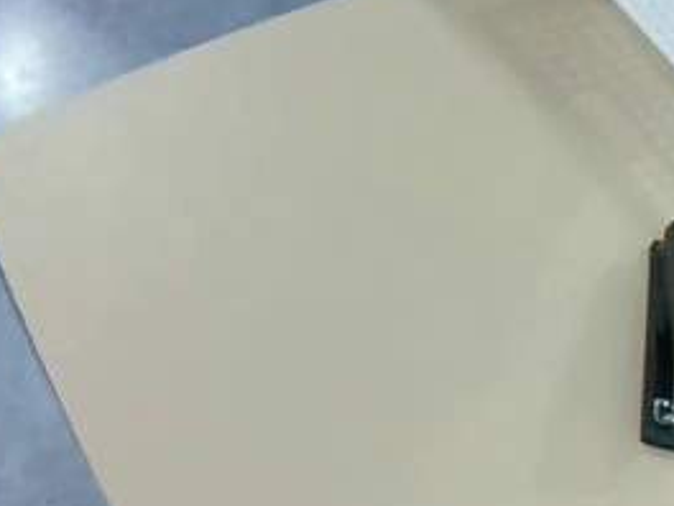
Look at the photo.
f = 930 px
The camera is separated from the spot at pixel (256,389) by 44.5 cm.
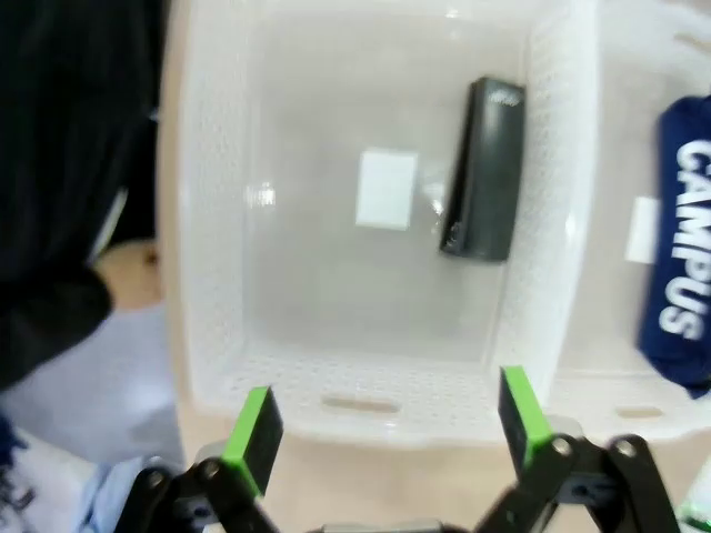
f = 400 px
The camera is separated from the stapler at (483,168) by 21.0 cm.
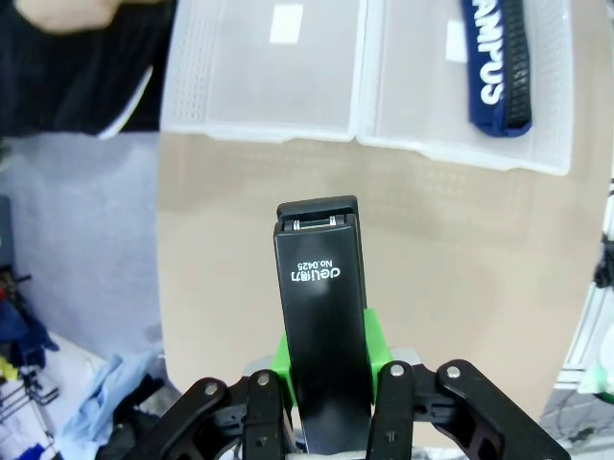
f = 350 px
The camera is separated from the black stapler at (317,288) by 11.4 cm.
